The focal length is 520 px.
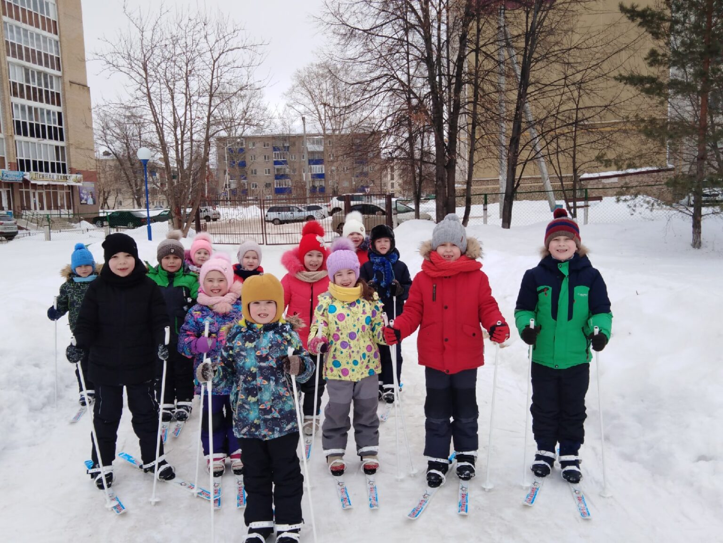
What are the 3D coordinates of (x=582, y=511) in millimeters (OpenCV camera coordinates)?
(1425, 1543, 3363)

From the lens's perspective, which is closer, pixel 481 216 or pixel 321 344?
pixel 321 344

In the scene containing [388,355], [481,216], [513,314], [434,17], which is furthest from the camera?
[481,216]

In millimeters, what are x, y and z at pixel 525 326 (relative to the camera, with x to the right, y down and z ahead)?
(1159, 389, 3705)

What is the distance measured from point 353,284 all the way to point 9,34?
43757 millimetres

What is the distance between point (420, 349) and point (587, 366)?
3.93 feet

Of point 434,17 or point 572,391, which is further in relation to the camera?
point 434,17

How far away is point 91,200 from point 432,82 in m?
37.5

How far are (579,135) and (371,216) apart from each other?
7.33m

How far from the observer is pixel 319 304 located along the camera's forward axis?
4035 millimetres

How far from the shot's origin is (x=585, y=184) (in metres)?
24.2

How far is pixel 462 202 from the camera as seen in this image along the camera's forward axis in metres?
25.0

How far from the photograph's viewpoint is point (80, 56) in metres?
42.6

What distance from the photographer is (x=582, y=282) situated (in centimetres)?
370

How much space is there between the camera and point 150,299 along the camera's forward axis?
12.7 ft

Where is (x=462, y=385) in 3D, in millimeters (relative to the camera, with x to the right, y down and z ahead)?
(734, 826, 3801)

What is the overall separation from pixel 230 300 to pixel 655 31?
9.01 m

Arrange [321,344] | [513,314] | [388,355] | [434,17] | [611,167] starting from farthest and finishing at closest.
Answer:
1. [434,17]
2. [611,167]
3. [513,314]
4. [388,355]
5. [321,344]

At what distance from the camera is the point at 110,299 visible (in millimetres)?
3748

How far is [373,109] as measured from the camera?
14266 mm

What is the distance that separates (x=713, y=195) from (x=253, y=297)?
8585 millimetres

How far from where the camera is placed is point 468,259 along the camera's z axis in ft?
12.4

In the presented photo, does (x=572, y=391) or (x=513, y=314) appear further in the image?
(x=513, y=314)
